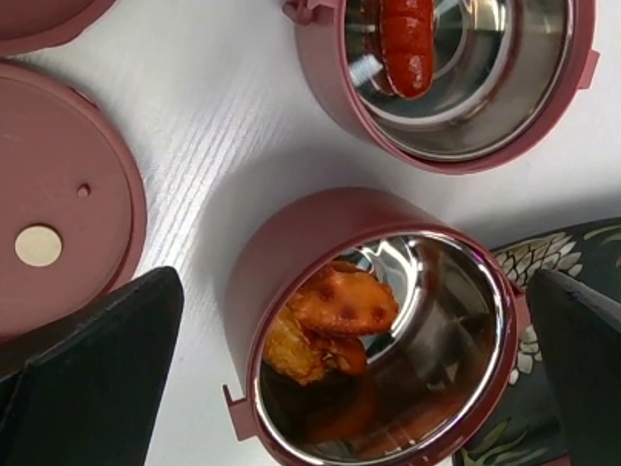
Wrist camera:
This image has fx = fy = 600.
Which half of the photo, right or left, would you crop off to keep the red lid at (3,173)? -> Right
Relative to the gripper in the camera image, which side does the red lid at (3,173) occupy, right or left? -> Left
